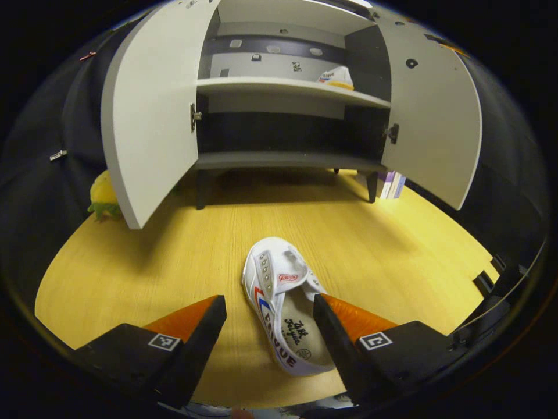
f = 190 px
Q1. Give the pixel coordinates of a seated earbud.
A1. I don't see the seated earbud anywhere in the frame.

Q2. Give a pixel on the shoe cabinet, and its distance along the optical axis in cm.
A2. (292, 93), 39.0 cm

